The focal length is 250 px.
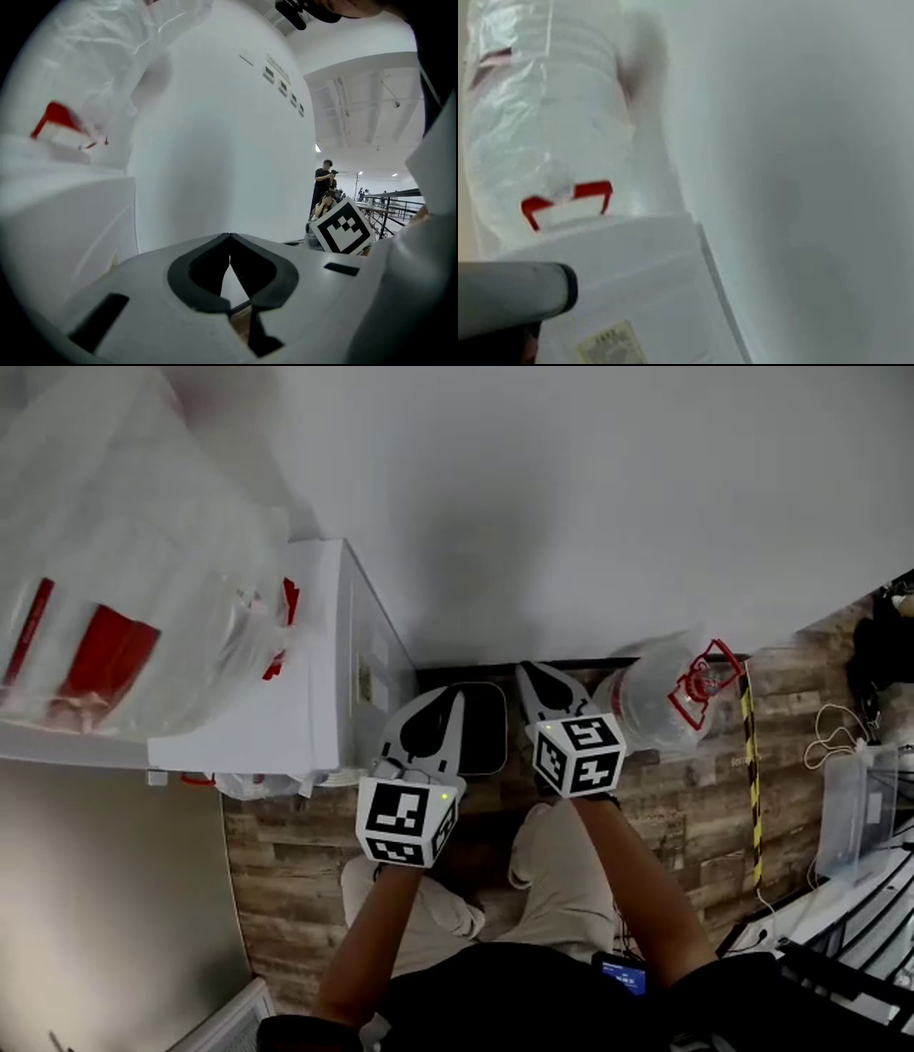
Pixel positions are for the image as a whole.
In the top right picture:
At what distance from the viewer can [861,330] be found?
174 millimetres

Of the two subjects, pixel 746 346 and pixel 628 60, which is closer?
pixel 746 346

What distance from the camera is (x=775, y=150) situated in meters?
0.253

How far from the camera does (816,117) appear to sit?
21.7cm

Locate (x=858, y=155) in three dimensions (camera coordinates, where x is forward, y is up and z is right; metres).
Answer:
(0.185, 0.031, 0.142)

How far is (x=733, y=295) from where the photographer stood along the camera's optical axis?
310 mm

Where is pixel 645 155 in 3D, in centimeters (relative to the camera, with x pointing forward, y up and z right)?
(44.4, 4.3, -6.6)

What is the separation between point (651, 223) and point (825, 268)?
202 mm

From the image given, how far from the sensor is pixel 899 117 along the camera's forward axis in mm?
157

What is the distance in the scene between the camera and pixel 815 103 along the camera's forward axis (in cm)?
21.8

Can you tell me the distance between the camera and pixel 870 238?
0.173 m

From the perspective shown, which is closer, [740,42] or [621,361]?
[621,361]

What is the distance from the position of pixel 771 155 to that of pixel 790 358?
0.818 ft

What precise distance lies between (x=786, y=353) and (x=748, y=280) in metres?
0.108

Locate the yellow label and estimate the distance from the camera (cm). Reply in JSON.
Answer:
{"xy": [611, 361], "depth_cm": 22.2}

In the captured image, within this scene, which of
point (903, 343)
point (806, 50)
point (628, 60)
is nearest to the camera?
point (903, 343)

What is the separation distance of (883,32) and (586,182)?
1.119 ft

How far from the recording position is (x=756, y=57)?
0.272 meters
